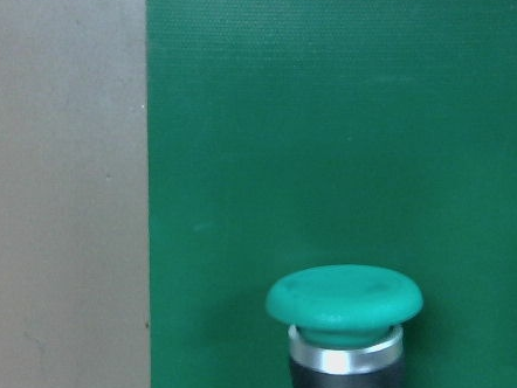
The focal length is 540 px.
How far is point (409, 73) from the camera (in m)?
0.15
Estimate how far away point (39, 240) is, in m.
0.24
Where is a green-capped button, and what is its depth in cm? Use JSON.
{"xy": [344, 306], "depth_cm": 14.4}
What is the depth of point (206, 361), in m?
0.16
